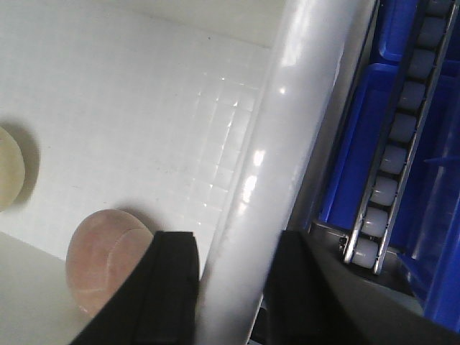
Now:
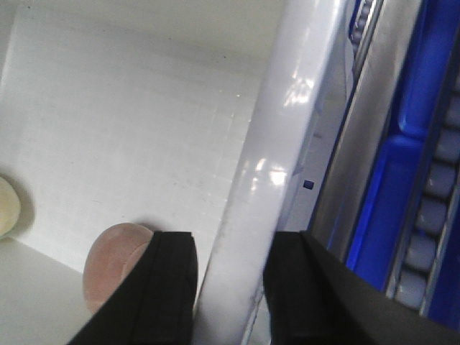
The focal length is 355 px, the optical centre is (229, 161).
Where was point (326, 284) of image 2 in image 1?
on the gripper
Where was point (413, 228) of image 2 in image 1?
[378, 171]
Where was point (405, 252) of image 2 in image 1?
[371, 193]
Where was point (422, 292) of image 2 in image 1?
[384, 223]
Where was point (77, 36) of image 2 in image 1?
out of view
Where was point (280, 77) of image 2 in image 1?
moved
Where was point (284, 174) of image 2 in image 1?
moved
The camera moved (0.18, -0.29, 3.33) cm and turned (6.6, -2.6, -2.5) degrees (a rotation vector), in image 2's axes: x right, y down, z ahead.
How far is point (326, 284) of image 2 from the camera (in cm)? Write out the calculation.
Match in image 1: it moves with the camera, so can't triangulate
Depth by eye ≈ 8.4 cm
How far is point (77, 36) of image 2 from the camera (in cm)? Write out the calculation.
Match in image 1: out of view, so can't triangulate
Depth by eye ≈ 38.6 cm
